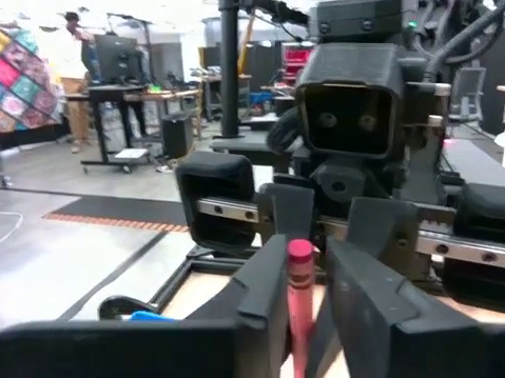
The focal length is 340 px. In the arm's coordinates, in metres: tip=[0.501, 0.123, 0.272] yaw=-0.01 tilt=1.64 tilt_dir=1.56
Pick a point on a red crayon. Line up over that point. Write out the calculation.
Red crayon: pixel (299, 247)
Going straight down, the gripper lands at: (309, 335)
Offset right in the image ~ -0.004 m
Offset up in the image ~ -0.008 m (measured parallel to the ground, though from here the point appears above the landing spot)
Image right, in the arm's axes = (cos(yaw), sin(yaw)) = (cos(-0.01), sin(-0.01)) = (1.000, -0.010)
Image up, in the arm's axes = (-sin(yaw), cos(yaw)) = (0.010, 1.000)
Move = offset right * image right + offset up * image up = -0.004 * (1.000, -0.010) + (-0.008) * (0.010, 1.000) = (-0.004, -0.008) m
Goal = tip + move = (0.501, 0.123) + (-0.004, -0.008) = (0.497, 0.115) m
Distance to move = sqrt((-0.004)**2 + (-0.008)**2) = 0.009 m
Lined up to begin with (within 0.02 m)? 0.009 < 0.02, so yes
